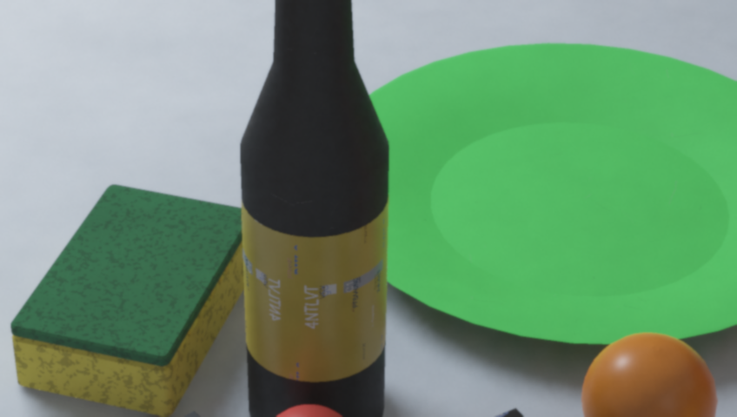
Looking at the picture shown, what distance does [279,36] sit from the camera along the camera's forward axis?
2.408 ft

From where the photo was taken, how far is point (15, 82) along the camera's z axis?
1068mm

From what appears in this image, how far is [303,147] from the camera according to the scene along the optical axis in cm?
74.5

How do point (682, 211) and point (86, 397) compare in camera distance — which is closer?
point (86, 397)

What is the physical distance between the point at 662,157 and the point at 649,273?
10.0 centimetres

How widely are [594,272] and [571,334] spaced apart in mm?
70

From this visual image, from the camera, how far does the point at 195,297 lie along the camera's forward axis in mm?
858

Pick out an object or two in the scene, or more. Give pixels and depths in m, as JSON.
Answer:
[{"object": "sponge", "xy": [132, 301], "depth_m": 0.855}]

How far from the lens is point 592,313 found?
892 millimetres

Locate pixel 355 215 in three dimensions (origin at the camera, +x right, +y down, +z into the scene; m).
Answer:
(-0.005, 0.003, 0.762)

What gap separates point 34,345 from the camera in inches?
33.17

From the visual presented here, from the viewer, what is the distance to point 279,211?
29.88 inches

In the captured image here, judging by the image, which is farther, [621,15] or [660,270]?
[621,15]

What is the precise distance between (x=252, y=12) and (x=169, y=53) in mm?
65

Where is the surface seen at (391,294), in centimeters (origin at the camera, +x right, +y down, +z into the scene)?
(1.1, 4.1, 91.9)

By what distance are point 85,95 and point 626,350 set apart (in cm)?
38.4

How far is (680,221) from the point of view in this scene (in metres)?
0.96

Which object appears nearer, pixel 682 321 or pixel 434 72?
pixel 682 321
